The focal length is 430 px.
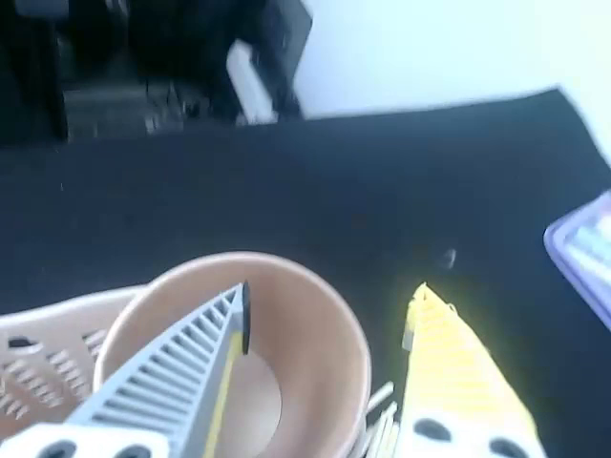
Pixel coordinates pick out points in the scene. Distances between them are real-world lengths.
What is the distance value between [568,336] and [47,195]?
0.458m

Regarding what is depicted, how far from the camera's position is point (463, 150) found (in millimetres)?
487

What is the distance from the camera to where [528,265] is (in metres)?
0.419

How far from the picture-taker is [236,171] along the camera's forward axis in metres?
0.397

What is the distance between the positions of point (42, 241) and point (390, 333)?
27.8 centimetres

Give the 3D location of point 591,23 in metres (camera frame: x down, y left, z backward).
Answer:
(-0.268, -0.399, -0.579)

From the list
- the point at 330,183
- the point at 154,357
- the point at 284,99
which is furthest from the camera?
the point at 284,99

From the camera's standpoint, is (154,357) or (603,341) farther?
(603,341)

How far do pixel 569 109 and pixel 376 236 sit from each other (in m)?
0.377

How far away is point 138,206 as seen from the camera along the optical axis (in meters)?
0.356

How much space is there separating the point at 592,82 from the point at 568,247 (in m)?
0.286

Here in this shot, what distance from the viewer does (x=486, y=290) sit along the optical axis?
0.391 m

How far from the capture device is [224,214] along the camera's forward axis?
370 millimetres

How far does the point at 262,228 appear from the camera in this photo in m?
0.371

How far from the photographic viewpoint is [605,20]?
0.569 metres

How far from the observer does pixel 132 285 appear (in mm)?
323

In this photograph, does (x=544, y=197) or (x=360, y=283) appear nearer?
(x=360, y=283)

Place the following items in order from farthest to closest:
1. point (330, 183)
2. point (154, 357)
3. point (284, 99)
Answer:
point (284, 99)
point (330, 183)
point (154, 357)

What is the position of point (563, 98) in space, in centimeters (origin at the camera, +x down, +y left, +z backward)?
(-16.8, -36.4, -58.8)

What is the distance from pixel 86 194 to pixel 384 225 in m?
0.258

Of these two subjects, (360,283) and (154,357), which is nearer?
(154,357)

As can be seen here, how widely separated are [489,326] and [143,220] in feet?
0.994

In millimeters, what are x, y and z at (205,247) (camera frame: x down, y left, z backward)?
(20, 72, -351)
